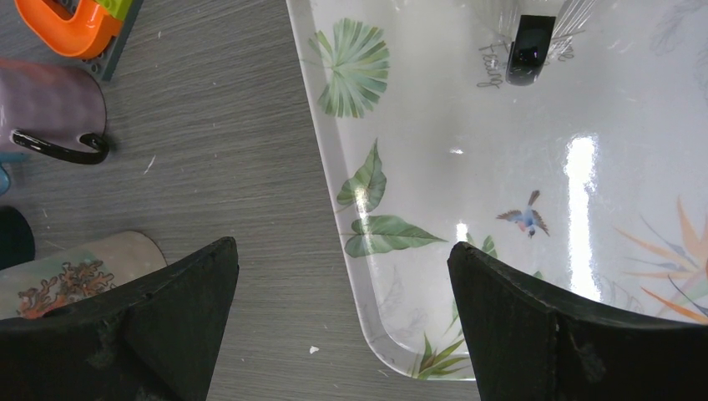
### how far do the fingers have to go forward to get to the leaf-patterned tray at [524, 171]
Looks like 8.5 centimetres.

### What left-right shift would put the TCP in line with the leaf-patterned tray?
11.8 centimetres right, more or less.

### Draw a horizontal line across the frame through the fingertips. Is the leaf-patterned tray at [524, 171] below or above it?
The leaf-patterned tray at [524, 171] appears above the fingertips in the frame.

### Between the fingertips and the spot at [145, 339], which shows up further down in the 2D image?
The spot at [145, 339] is further down in the 2D image.

